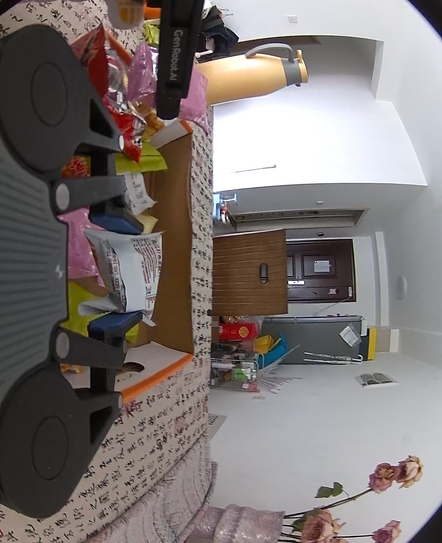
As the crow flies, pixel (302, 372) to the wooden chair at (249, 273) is 1.74 metres.
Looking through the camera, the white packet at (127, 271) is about 0.13 metres away.
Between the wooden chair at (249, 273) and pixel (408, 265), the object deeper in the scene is pixel (408, 265).
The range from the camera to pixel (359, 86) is 2.15 metres.
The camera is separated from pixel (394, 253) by 3.16 metres.
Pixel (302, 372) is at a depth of 2.25 metres.
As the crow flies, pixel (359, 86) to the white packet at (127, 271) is 3.93 metres.
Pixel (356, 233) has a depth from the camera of 3.82 metres.
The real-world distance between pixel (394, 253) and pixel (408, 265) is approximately 0.61 metres.
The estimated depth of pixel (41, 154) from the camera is 0.04 metres.
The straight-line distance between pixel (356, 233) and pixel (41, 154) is 4.81 metres.
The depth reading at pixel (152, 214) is 0.34 metres.
